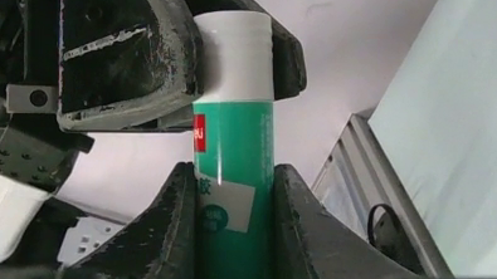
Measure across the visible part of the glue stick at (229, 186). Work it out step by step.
Physical size ≈ 1.6 cm
Opposite edges: (199, 187), (270, 186)
Size in the image = √((270 − 199)² + (187 − 186)²) = 71 px
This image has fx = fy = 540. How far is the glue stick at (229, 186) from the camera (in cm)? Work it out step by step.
Distance from the camera = focal length × physical size / size in the image = 540 × 1.6 / 71 = 12.2 cm
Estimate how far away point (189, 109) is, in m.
0.16
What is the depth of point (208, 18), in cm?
12.9
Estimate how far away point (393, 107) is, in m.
0.66
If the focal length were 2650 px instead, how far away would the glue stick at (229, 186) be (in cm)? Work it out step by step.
Distance from the camera = focal length × physical size / size in the image = 2650 × 1.6 / 71 = 59.7 cm
